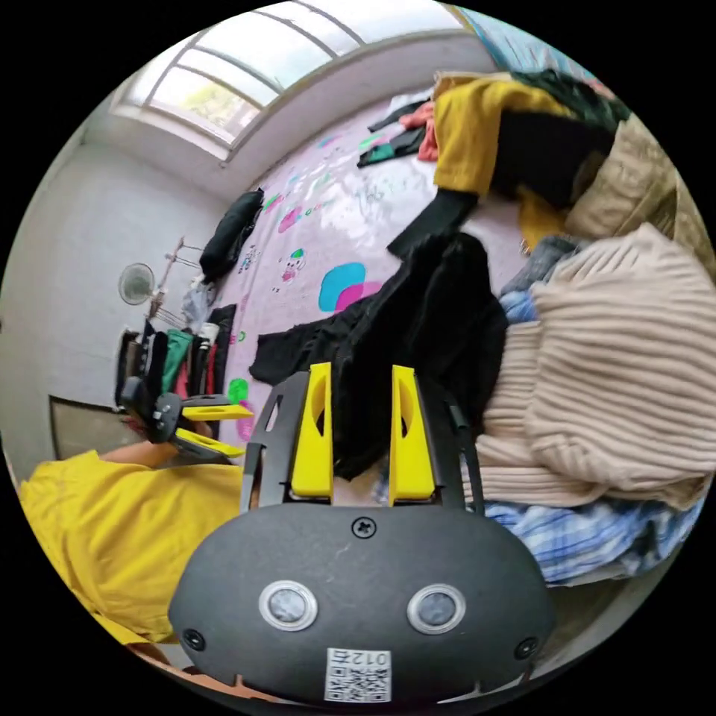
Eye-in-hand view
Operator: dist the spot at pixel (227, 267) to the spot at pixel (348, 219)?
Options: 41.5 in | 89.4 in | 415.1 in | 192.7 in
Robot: 41.5 in
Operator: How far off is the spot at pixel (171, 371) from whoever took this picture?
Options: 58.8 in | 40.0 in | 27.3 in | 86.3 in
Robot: 27.3 in
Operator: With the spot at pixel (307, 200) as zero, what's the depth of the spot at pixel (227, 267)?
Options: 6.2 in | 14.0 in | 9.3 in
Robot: 14.0 in
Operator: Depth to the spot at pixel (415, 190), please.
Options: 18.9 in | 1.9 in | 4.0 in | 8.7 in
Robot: 18.9 in
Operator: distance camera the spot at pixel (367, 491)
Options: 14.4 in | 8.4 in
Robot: 14.4 in
